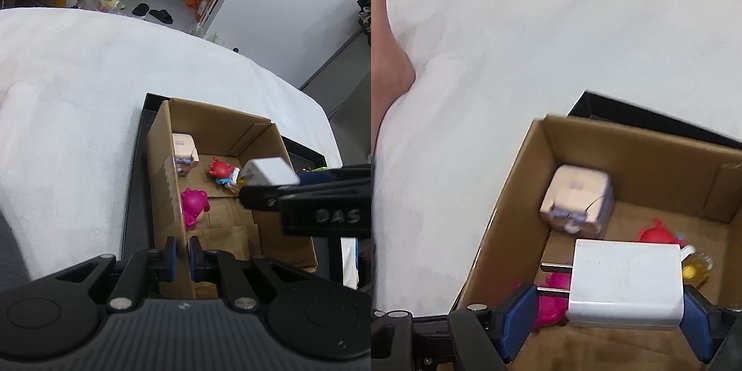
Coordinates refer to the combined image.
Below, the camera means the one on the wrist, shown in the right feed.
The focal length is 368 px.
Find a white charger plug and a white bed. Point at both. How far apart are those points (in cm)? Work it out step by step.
White charger plug: pixel (626, 285), depth ≈ 13.3 cm
White bed: pixel (598, 27), depth ≈ 43.1 cm
Offset across the image ≈ 25.9 cm
Depth offset = 43.1 − 13.3 = 29.8 cm
Straight-line distance = √(offset across the image² + depth offset²) = √(25.9² + 29.8²) = 39.5 cm
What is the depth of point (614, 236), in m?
0.296
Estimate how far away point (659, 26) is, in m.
0.424
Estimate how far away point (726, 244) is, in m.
0.276
